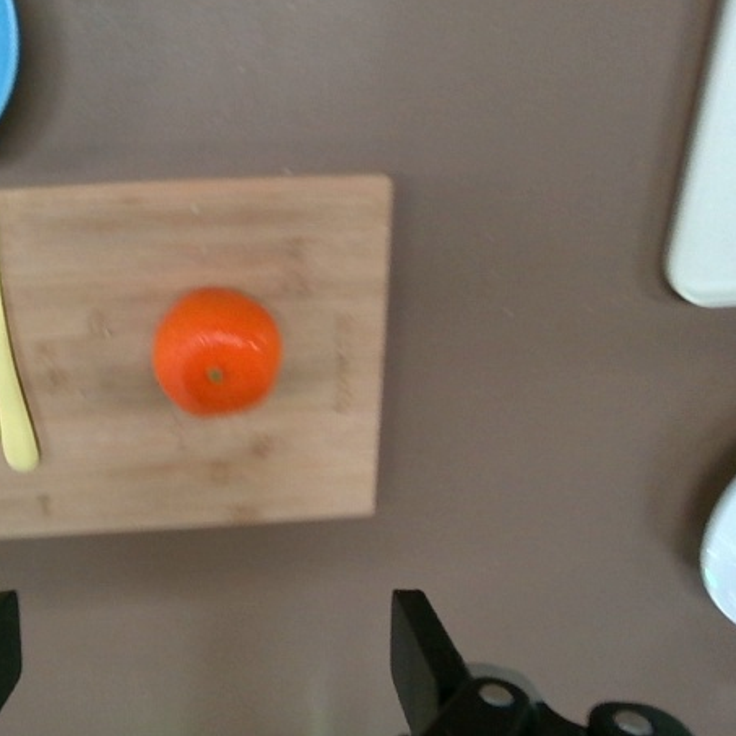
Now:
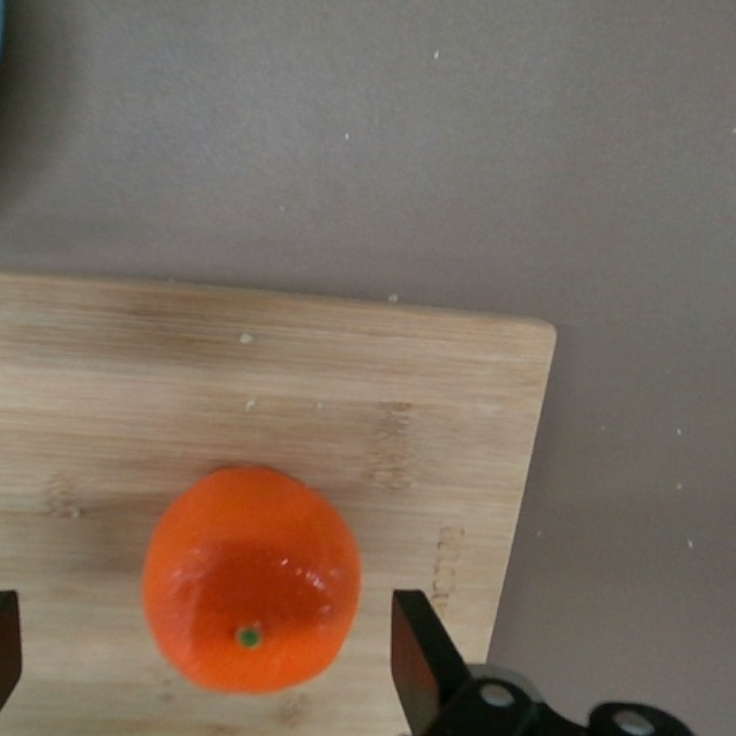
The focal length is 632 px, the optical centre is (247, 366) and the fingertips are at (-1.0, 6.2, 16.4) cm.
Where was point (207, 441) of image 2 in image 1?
[181, 277]
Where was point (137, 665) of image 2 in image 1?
[159, 427]
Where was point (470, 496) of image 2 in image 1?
[352, 294]
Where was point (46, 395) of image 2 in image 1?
[77, 261]
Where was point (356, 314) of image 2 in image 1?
[262, 185]
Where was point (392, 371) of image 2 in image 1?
[290, 219]
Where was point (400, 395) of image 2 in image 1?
[297, 234]
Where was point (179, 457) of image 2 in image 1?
[165, 289]
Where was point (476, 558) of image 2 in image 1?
[362, 334]
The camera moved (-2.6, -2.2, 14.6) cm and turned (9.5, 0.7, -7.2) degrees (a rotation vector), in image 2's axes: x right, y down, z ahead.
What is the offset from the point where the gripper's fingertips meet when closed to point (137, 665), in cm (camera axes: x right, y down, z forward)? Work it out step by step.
In image 1: (159, 427)
Lens distortion: small
With the camera's turn undone = (159, 427) rotated by (-9.5, -0.7, 7.2) degrees = (135, 523)
Disparity in y = 523 − 665 = -142 px
Pixels from centre = 523 − 366 = 157 px
Depth = (focal length × move down − pixels from centre × move ahead) / disparity = (632 × (-2.2) − 157 × 14.6) / (-142) = (-1390.4 − 2292.2) / (-142) = -3682.6 / (-142) = 25.9 cm
Right of the camera = (x − centre x) × depth / focal length = (137 − 247) × 25.9 / 632 = -4.5 cm
Down from the camera = (y − centre y) × depth / focal length = (665 − 366) × 25.9 / 632 = 12.3 cm
From the fingertips = (right, down, depth) − fingertips = (-4.5, 12.3, 25.9) − (-1.0, 6.2, 16.4) = (-3.5, 6.1, 9.5) cm
Would closing now pinch that exact spot? no
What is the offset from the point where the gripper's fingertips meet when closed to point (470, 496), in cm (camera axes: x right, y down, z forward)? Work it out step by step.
In image 1: (352, 294)
Lens distortion: small
With the camera's turn undone = (352, 294) rotated by (-9.5, -0.7, 7.2) degrees = (345, 412)
Disparity in x = 345 − 470 = -125 px
Pixels from centre = 345 − 247 = 98 px
Depth = (focal length × move right − pixels from centre × move ahead) / disparity = (632 × (-2.6) − 98 × 14.6) / (-125) = (-1643.2 − 1430.8) / (-125) = -3074 / (-125) = 24.6 cm
Right of the camera = (x − centre x) × depth / focal length = (470 − 247) × 24.6 / 632 = 8.7 cm
Down from the camera = (y − centre y) × depth / focal length = (496 − 366) × 24.6 / 632 = 5.1 cm
From the fingertips = (right, down, depth) − fingertips = (8.7, 5.1, 24.6) − (-1.0, 6.2, 16.4) = (9.7, -1.1, 8.2) cm
Would closing now pinch that exact spot? no
